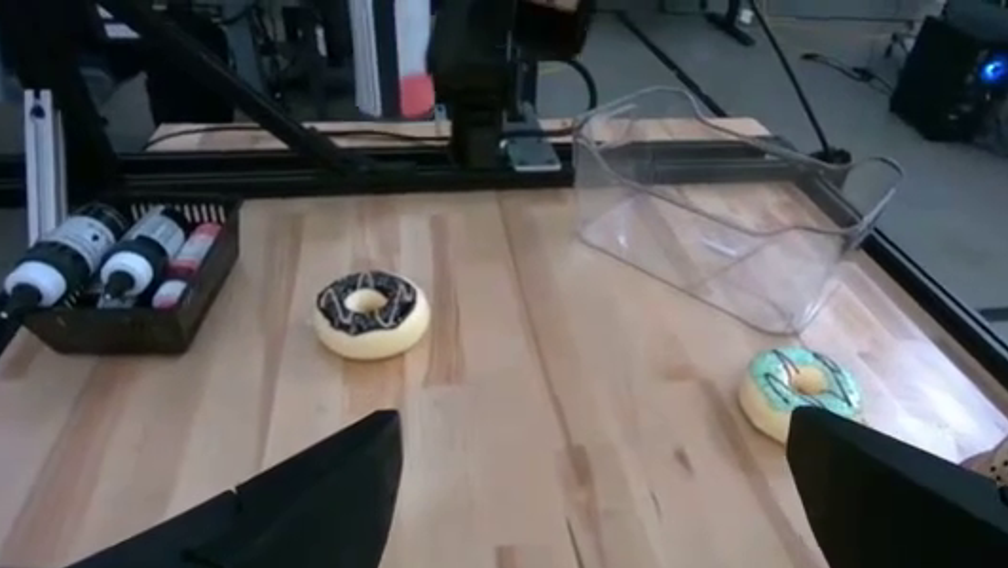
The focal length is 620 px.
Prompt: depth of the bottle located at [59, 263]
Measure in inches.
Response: 15.7 in

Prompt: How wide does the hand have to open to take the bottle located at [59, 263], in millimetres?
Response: 39 mm

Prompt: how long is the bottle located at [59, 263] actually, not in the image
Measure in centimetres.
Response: 10.5 cm

